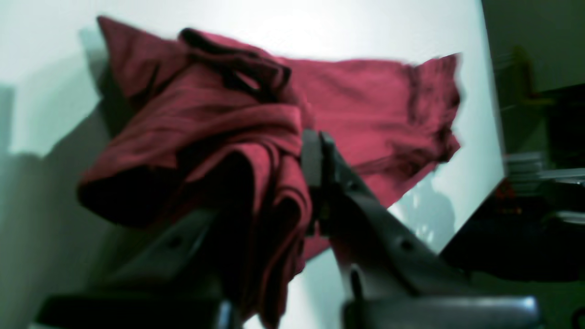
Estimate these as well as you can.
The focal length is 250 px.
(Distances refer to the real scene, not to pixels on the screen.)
Going straight from the point at <143, 94> to the point at <43, 192> covers 8 centimetres.
Of the pair the point at <28, 267> and the point at <408, 85>, the one farther out is the point at <408, 85>.
The depth of the point at <363, 204> is 8 centimetres.
The estimated depth of the point at <109, 137> from the camera is 15 centimetres.
The camera is separated from the point at <143, 94> by 14 centimetres.
